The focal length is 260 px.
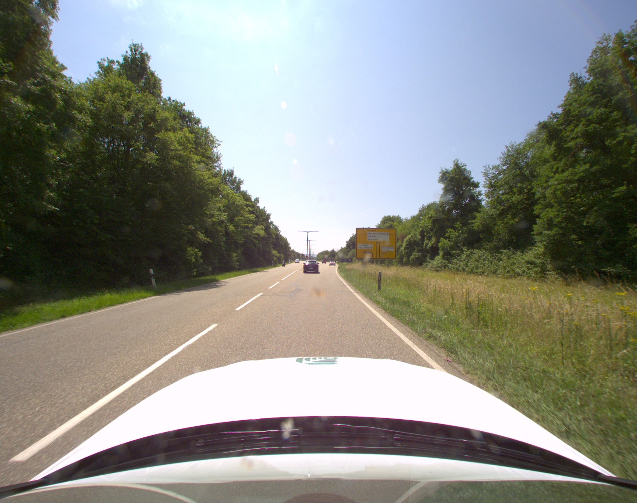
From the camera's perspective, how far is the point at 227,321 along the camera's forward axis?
20.8ft

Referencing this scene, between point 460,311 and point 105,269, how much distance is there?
17193 mm

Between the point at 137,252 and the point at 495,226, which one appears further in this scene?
the point at 495,226

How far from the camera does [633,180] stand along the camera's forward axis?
1575cm

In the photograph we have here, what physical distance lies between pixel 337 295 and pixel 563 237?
16.5m

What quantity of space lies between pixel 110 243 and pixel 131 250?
9.88ft

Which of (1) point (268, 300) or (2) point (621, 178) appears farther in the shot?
(2) point (621, 178)

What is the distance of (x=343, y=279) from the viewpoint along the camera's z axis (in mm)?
20209

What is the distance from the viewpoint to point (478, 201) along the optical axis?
39.2 meters

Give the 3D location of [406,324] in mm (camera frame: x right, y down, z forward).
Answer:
(2050, 1686, 6066)

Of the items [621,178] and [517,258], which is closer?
[621,178]

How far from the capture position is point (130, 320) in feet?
21.8

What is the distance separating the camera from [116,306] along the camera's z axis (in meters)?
8.69

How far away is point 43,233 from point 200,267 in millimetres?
13021

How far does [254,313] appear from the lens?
7.40 meters

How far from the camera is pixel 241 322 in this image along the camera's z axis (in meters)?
6.23

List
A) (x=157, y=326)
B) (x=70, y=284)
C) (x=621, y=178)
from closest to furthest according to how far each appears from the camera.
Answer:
(x=157, y=326) < (x=70, y=284) < (x=621, y=178)

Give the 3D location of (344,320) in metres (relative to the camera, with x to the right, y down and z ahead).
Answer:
(0.64, 1.71, 6.49)

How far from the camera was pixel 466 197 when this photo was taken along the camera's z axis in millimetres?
35698

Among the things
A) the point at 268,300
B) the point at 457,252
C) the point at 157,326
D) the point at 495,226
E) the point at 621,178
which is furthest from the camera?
the point at 457,252

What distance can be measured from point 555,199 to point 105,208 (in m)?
27.3

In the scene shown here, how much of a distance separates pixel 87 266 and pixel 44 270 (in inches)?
71.7

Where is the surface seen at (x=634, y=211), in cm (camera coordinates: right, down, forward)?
(2004, -250, 1695)
